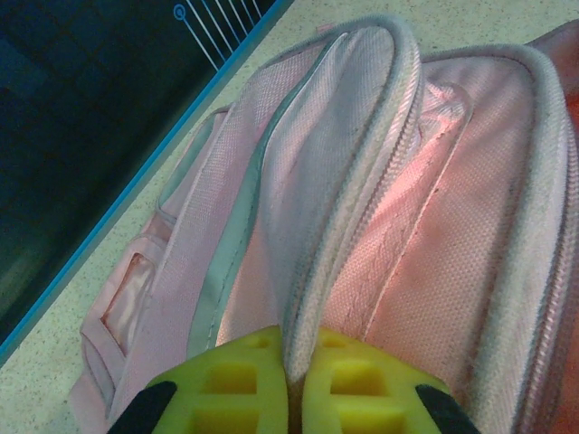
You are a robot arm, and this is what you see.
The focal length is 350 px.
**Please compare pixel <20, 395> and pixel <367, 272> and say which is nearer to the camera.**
pixel <367, 272>

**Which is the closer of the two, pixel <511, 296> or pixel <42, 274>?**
pixel <511, 296>

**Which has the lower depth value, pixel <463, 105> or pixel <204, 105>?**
pixel <463, 105>

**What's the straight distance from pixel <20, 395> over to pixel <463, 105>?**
49.7 cm

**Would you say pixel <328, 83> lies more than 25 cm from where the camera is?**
no

